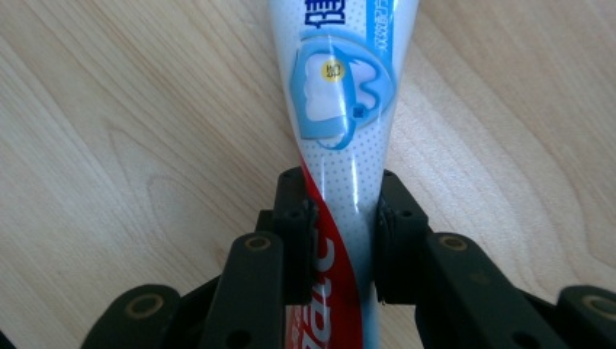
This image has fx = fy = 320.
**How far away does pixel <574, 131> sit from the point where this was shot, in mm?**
131

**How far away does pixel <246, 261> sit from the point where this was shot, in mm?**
65

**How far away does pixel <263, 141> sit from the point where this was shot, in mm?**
135

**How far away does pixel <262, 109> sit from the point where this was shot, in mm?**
134

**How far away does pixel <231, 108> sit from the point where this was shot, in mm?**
134

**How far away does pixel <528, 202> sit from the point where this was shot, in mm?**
133

